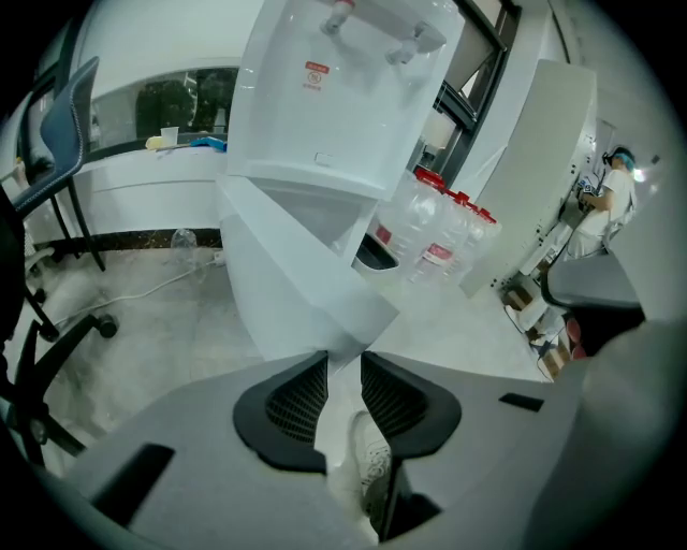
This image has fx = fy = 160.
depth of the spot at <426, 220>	0.533 m
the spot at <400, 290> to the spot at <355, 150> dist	0.641 m
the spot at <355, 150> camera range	0.240 m
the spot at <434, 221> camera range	0.546 m
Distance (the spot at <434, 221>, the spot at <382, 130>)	0.426 m
